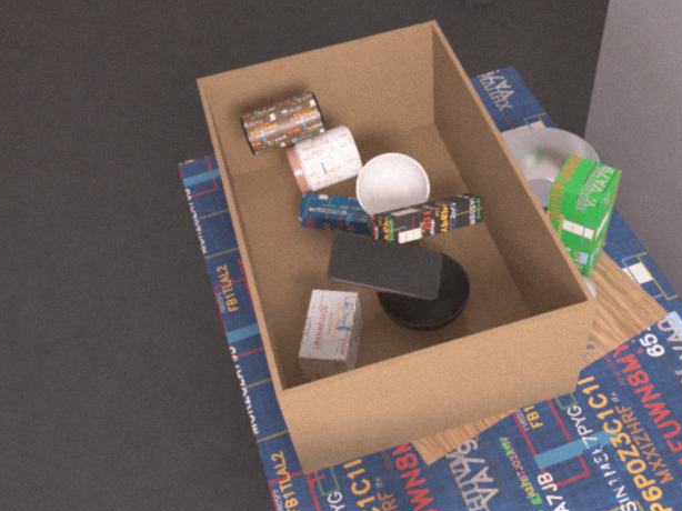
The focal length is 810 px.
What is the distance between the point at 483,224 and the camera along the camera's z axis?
4.402ft

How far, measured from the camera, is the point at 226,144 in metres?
1.414

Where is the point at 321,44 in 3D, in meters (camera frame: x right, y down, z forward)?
(-0.062, -0.684, 2.663)

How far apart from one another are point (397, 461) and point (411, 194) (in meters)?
0.438

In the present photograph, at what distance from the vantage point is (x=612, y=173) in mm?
1129

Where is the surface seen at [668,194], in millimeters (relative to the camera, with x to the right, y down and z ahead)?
(634, -117, 1552)

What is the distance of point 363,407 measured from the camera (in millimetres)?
1007

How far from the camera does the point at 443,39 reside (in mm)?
1307

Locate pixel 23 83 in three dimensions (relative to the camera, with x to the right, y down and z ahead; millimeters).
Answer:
(-1028, -556, 2692)

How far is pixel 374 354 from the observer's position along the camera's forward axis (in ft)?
3.968

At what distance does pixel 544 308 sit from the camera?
1.148 metres

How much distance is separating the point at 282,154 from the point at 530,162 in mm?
438

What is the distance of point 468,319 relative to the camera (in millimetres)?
1231

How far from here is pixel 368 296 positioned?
127.7 cm

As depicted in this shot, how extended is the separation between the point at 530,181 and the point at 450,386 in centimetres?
50.2

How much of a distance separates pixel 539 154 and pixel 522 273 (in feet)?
0.922
